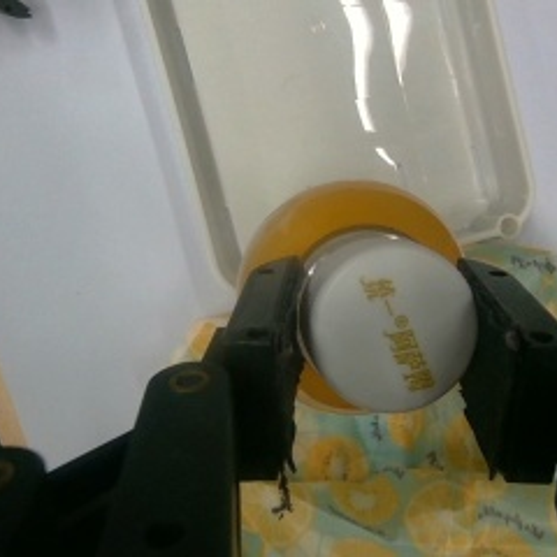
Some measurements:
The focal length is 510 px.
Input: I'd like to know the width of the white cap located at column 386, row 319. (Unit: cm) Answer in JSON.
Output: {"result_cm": 3.2}
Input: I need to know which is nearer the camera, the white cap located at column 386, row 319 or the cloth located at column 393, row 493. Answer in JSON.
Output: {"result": "white cap"}
